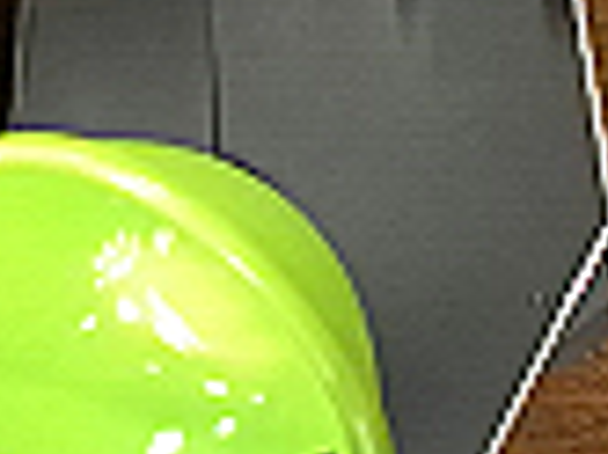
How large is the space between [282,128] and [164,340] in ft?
0.909

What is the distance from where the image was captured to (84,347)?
167 mm

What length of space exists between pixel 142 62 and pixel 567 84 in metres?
0.300

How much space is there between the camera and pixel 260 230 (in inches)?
4.77

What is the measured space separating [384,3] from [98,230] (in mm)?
315

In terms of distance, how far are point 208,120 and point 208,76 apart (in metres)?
0.035

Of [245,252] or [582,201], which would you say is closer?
[245,252]

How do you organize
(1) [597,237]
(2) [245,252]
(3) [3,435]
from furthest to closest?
(1) [597,237] > (3) [3,435] > (2) [245,252]

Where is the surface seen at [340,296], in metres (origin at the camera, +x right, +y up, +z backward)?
(0.007, -0.014, -0.132)

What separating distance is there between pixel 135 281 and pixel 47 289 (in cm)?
2.2

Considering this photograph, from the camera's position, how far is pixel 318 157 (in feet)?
1.393

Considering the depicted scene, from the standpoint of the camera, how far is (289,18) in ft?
1.429

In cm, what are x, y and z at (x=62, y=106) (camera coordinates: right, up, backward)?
(-19.2, 9.6, -51.2)

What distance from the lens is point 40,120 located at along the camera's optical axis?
515 millimetres

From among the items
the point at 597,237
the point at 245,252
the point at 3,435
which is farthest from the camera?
the point at 597,237

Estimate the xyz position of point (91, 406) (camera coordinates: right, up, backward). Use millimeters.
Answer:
(-54, -45, -166)

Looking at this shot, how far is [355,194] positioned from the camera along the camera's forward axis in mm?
417

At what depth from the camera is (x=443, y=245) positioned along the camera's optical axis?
1.318 ft

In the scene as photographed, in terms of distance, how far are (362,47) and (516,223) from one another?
145 millimetres

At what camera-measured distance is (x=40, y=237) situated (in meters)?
0.155

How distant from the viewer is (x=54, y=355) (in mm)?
164

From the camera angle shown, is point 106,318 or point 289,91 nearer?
point 106,318

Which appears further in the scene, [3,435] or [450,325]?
[450,325]
